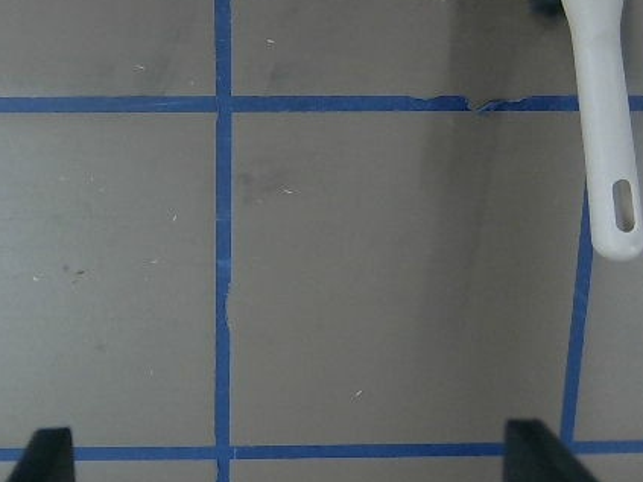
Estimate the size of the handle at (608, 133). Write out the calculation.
True size ≈ 12.1 cm
Edge pixels: (599, 35), (620, 259)
Size in the image = √((620 − 599)² + (259 − 35)²) = 225 px
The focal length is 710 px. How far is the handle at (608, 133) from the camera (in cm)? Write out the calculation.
Depth = focal length × true size ÷ size in the image = 710 × 12.1 ÷ 225 = 38.2 cm
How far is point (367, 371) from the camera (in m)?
0.48
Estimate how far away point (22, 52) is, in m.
0.43
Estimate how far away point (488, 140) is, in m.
0.45
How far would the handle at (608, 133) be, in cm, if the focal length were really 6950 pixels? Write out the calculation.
Depth = focal length × true size ÷ size in the image = 6950 × 12.1 ÷ 225 = 373.8 cm
